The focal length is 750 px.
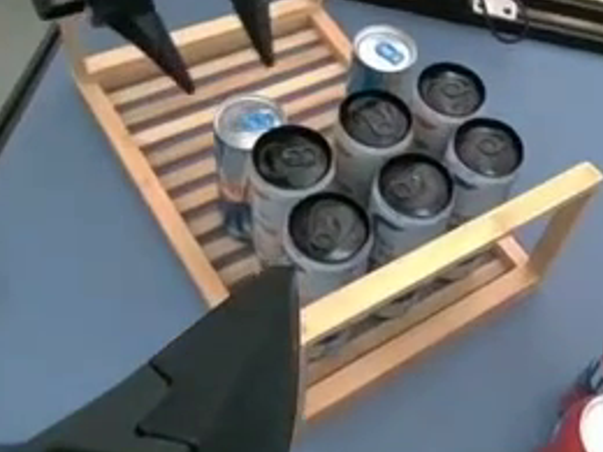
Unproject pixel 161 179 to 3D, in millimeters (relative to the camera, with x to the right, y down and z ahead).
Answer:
(-117, -42, 696)

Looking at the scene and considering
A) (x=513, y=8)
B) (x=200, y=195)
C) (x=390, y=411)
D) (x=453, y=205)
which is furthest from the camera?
(x=513, y=8)

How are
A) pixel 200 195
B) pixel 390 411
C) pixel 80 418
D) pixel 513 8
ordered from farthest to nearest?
pixel 513 8
pixel 200 195
pixel 390 411
pixel 80 418

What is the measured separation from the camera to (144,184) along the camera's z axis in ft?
2.192

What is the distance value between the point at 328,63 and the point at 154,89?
0.170 metres

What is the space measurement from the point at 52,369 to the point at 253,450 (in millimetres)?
560

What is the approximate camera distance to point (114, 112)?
710mm

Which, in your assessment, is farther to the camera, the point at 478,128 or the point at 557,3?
the point at 557,3

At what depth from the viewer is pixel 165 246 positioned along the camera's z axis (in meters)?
0.662

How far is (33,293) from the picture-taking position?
0.634 meters

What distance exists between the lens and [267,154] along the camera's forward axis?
51.8cm

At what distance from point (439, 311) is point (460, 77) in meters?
0.198

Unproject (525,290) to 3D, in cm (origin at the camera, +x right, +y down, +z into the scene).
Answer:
(19.6, 5.7, 63.4)

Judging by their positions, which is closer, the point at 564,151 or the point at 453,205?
the point at 453,205

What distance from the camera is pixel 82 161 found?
2.320ft

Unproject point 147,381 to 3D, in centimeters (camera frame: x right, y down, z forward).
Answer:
(-1.3, 1.3, 7.0)

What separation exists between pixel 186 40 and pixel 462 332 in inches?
15.19

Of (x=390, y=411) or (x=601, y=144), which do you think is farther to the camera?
(x=601, y=144)

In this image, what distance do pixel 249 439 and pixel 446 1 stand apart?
815mm

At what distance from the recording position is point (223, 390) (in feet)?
0.223

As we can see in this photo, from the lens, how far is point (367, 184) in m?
0.537

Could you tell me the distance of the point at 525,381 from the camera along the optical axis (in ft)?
1.978

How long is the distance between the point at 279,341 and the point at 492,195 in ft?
1.535
